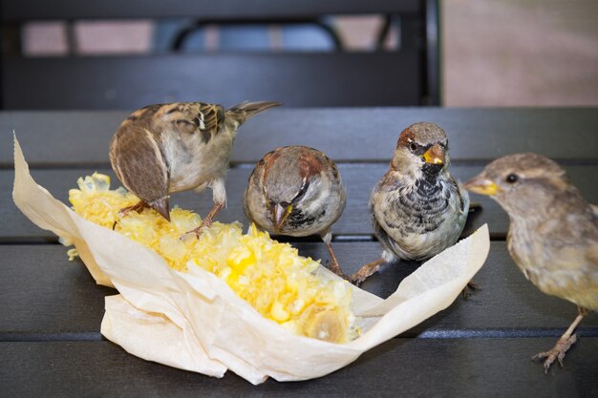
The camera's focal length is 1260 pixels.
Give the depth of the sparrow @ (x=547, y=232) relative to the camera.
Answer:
About 62.3 cm from the camera.
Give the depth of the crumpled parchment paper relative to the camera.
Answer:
About 60.9 cm from the camera.
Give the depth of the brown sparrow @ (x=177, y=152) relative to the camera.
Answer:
About 86.9 cm from the camera.
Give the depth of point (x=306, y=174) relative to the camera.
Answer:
About 79.5 cm from the camera.
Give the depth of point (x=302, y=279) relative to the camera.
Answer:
About 62.9 cm from the camera.
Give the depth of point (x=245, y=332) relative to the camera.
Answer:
About 61.0 cm from the camera.
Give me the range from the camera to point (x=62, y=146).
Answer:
109.6 cm.
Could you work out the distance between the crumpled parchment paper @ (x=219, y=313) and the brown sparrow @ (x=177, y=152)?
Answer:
I get 27.8 cm.
